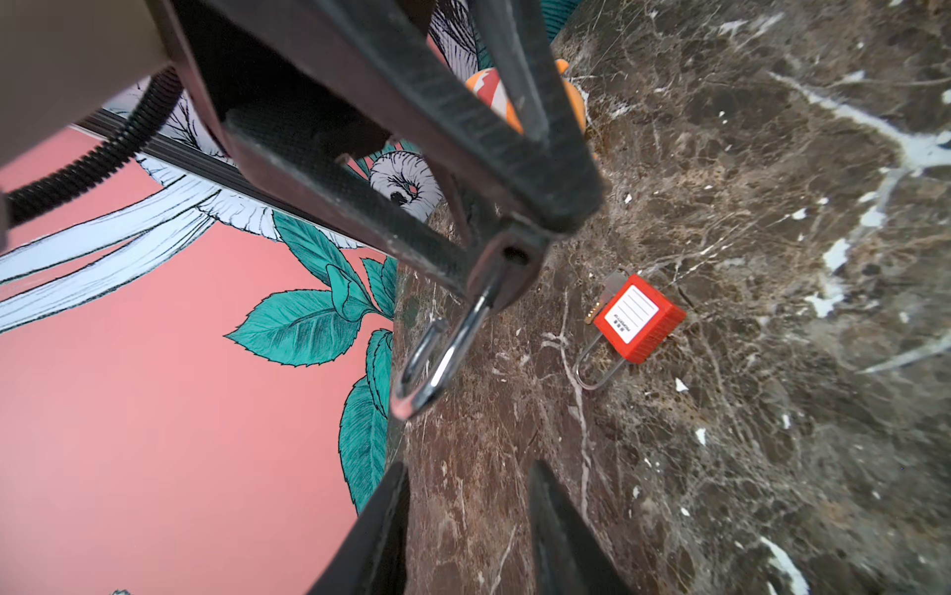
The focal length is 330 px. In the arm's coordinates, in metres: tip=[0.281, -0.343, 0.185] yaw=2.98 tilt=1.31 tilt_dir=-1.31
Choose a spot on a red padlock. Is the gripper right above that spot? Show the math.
Red padlock: pixel (641, 322)
Going straight down, the gripper lands at: (743, 502)
Gap right in the image ≈ -0.010 m
Gap up in the image ≈ 0.098 m
Image right, in the arm's axes = (cos(yaw), sin(yaw)) = (cos(2.98), sin(2.98)) = (-0.987, 0.161)
Image up, in the arm's axes = (-sin(yaw), cos(yaw)) = (-0.161, -0.987)
Move = gap right × image right + gap up × image up = -0.010 × (-0.987, 0.161) + 0.098 × (-0.161, -0.987) = (-0.006, -0.098) m
New position = tip + move = (0.281, -0.343) + (-0.006, -0.098) = (0.275, -0.441) m
Distance to move = √((-0.006)² + (-0.098)²) = 0.098 m
Lined up (within 0.02 m)? 0.098 ≥ 0.02, so no
